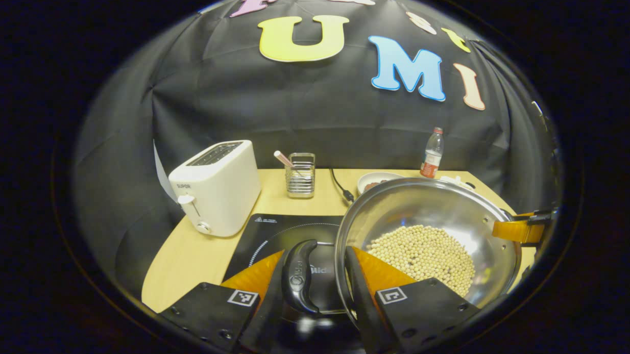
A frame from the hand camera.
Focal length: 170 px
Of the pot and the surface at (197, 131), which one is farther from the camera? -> My answer is the surface at (197, 131).
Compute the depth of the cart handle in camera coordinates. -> This photo doesn't show any cart handle.
